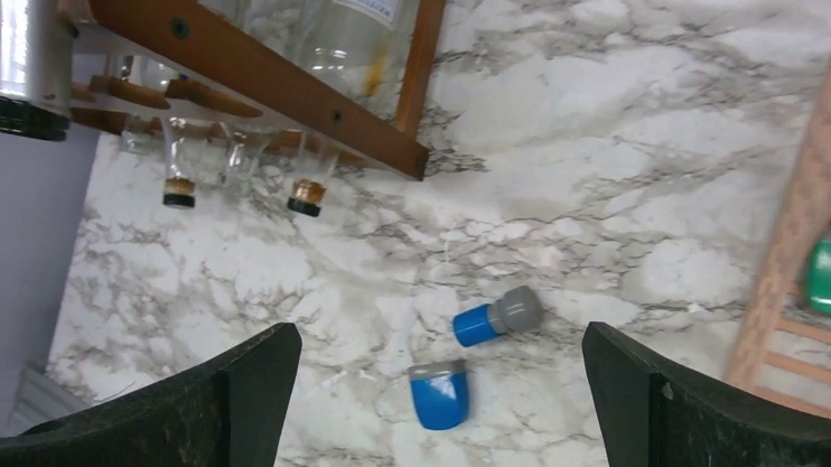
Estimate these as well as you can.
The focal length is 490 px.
Would the gripper have to move left to line up with the blue cap at <439, 395>? Answer yes or no.
yes
In the picture, does the blue-and-grey cylinder at <496, 317> sit to the left or to the right of the jaws of the gripper?
right
To get to the blue-and-grey cylinder at <496, 317>, what vertical direction in the photo does the blue cap at <439, 395> need to move in?
up
fingertips short of the blue-and-grey cylinder at <496, 317> after moving the gripper 30 centimetres forward? Answer yes or no.
no
